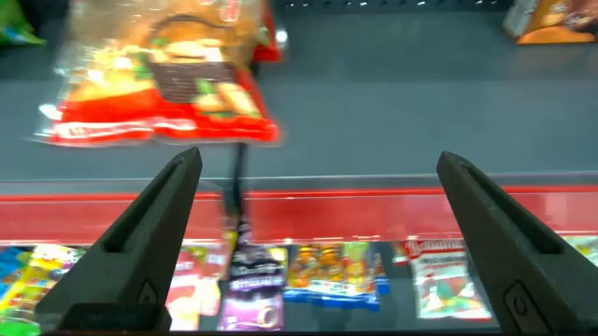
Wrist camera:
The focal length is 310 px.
how about pixel x=76, y=102, is it farther than 14cm from the camera
Write 1 for yes and 0 for no. 1
I'm checking: pixel x=248, y=128 further than 10cm from the camera? Write 1 for yes and 0 for no. 1
Which one is farther, camera-wise: pixel x=203, y=242 or pixel x=45, y=76? Pixel x=45, y=76.
Work out how far pixel x=27, y=55 is from the camera's viewpoint. 32.4cm.
Camera-wise, pixel x=420, y=291 or pixel x=21, y=45, which is closer? Pixel x=21, y=45.
